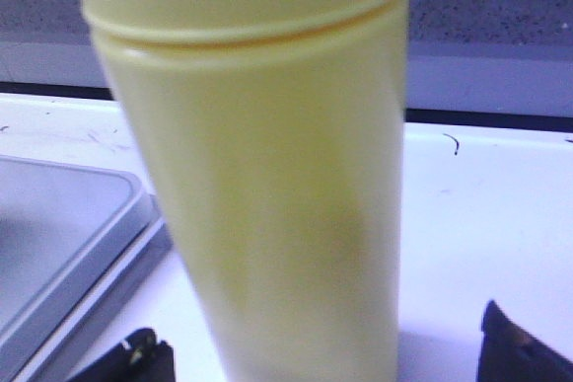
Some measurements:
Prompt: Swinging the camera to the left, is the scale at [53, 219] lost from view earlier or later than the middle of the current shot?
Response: Later.

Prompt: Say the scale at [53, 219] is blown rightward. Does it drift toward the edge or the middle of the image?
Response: The middle.

